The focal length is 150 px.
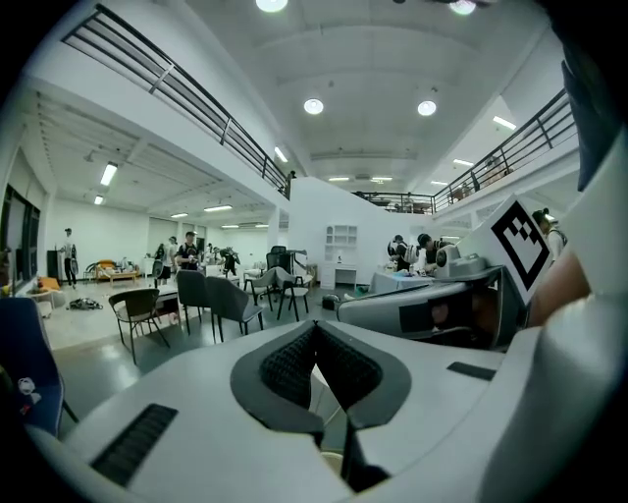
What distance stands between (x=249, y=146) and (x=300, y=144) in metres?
3.724

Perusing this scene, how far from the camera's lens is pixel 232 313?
120.1cm

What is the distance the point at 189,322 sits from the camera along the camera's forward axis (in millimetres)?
1643

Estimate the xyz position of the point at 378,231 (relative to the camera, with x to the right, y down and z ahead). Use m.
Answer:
(2.083, -0.490, 4.459)

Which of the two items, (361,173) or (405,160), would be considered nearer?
(405,160)

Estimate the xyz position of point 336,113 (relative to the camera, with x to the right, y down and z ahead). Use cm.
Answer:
(86.1, -485.8, 429.7)

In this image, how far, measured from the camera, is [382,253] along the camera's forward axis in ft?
14.384

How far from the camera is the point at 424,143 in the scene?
4.827 m

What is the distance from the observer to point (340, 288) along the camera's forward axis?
4375mm

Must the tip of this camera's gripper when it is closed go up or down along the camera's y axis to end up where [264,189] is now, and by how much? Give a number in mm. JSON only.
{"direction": "up", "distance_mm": 1549}

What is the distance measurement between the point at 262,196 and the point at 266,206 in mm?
1215

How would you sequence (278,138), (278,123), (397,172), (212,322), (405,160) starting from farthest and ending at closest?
1. (397,172)
2. (405,160)
3. (278,138)
4. (278,123)
5. (212,322)

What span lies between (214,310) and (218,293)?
9.77 inches

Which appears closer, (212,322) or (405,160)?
(212,322)

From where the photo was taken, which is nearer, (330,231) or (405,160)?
(330,231)

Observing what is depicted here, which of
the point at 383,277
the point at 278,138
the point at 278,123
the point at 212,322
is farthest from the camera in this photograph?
the point at 278,138

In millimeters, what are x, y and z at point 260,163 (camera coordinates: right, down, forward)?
(-1405, -2257, 3601)

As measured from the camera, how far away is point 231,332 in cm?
163.3

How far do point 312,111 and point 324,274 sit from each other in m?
4.878

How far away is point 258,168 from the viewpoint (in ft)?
11.778

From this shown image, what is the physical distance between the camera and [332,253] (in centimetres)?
464.6

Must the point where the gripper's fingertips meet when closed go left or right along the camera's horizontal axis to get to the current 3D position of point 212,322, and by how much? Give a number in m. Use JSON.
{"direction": "left", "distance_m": 1.220}

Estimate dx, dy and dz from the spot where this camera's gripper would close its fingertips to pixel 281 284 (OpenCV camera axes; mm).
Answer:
(-479, 514, 2061)

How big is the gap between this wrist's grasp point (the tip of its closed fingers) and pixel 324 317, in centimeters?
250.6

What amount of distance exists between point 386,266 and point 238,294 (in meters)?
2.197

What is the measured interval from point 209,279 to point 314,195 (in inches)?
175.35

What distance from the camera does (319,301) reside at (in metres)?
3.162
